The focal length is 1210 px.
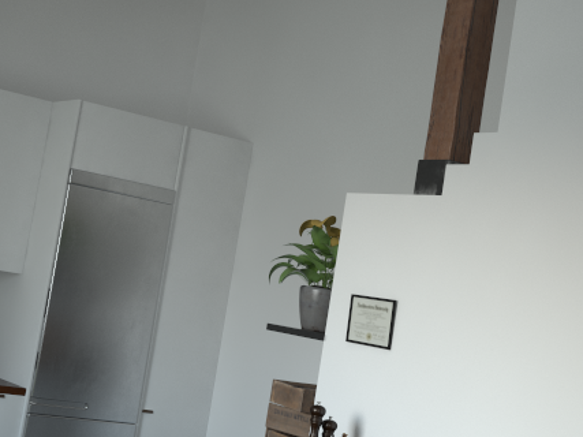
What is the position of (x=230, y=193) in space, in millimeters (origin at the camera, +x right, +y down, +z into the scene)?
(-332, -136, 6510)

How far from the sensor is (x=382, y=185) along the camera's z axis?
567cm

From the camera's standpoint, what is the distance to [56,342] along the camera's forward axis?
590 centimetres

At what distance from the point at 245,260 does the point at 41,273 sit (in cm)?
112

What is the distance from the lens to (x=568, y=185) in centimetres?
396

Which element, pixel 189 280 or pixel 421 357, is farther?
pixel 189 280

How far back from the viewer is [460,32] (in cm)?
452

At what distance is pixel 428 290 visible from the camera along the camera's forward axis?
14.4 feet

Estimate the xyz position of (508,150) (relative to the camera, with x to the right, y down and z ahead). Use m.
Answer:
(0.73, -0.23, 4.19)

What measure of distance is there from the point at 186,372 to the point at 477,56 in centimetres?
264

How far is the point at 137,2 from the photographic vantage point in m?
6.98

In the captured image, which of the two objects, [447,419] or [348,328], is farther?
[348,328]

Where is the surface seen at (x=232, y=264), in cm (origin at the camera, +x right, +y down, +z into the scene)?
(-32, 25, 653)

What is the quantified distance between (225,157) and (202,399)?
1.29 metres

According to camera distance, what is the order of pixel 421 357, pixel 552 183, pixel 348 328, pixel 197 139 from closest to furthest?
pixel 552 183, pixel 421 357, pixel 348 328, pixel 197 139

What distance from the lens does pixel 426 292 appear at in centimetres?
439

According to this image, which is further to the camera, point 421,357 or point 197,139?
point 197,139

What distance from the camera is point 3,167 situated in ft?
19.8

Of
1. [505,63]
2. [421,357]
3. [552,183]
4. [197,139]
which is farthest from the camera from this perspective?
[197,139]

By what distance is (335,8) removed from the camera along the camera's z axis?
6205mm

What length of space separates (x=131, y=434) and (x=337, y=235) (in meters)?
1.76

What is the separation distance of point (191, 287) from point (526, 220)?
267 cm

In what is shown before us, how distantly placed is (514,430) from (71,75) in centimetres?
370
